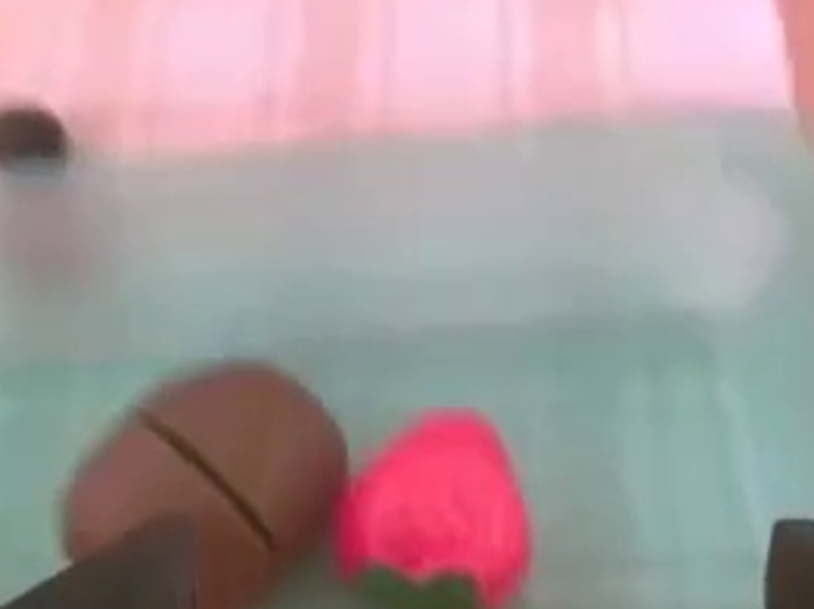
**In this image, is the strawberry at (430,514) narrower than 1.6 centimetres?
A. Yes B. No**
B

